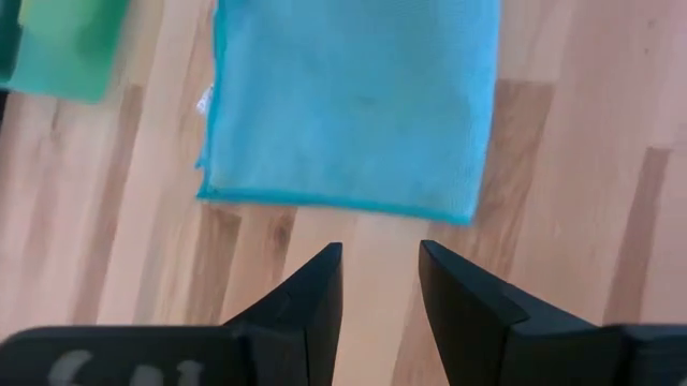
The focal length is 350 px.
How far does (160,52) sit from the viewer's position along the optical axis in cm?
29.8

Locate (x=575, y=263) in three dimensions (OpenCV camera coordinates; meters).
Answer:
(0.114, 0.033, 0.171)

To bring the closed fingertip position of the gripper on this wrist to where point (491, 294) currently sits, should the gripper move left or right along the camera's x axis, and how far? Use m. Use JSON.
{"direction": "right", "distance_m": 0.019}

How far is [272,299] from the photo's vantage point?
6.9cm

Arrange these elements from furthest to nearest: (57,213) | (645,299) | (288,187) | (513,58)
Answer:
(57,213)
(288,187)
(513,58)
(645,299)

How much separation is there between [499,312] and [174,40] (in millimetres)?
327

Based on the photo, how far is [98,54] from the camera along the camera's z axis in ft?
1.015

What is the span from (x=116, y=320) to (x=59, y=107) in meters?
0.226

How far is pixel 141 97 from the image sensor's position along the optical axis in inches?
11.98

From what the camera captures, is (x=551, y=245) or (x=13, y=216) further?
(x=13, y=216)

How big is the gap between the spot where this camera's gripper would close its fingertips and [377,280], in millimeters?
106

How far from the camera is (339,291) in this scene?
3.65 inches

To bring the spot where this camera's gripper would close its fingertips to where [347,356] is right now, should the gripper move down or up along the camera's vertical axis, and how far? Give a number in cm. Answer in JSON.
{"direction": "down", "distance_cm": 8.0}

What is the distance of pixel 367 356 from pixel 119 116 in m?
0.297

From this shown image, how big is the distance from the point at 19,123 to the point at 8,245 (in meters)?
0.133

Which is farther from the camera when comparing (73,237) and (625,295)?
(73,237)

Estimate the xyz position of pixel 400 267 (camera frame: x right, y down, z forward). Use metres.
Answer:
(0.032, 0.042, 0.205)

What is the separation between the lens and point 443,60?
18.7 cm

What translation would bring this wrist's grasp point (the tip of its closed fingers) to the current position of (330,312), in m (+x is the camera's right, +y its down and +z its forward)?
(-0.014, 0.007, -0.031)

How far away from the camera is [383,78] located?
0.202m

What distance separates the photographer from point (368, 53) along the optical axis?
0.205 metres

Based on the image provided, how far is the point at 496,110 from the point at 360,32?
0.301 feet

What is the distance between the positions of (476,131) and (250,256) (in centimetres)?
16.9

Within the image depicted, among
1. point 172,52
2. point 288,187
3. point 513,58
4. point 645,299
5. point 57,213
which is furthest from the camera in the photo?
point 57,213

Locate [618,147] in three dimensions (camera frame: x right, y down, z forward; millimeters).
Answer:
(132, -24, 167)

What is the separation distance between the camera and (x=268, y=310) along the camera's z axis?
0.064m
